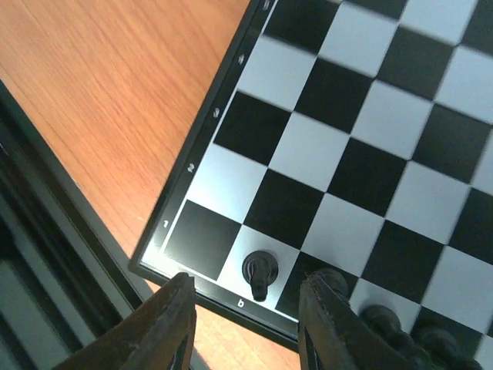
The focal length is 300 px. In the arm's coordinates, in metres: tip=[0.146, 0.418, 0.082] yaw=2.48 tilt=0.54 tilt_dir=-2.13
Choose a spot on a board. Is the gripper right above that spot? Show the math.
Board: at (337, 150)
Going straight down, the gripper lands at: (257, 264)
Error right in the image ~ 0.040 m
Error up in the image ~ 0.056 m
Image right, in the arm's axes = (cos(yaw), sin(yaw)) = (cos(2.48), sin(2.48)) = (-0.789, 0.614)
Image up, in the arm's axes = (-sin(yaw), cos(yaw)) = (-0.614, -0.789)
Move = error right * image right + error up * image up = 0.040 * (-0.789, 0.614) + 0.056 * (-0.614, -0.789) = (-0.066, -0.020) m
Goal = tip + move = (0.146, 0.418) + (-0.066, -0.020) = (0.080, 0.398) m
Length of the move = sqrt((-0.066)**2 + (-0.020)**2) = 0.069 m
Lined up (within 0.02 m)? 0.069 >= 0.02, so no
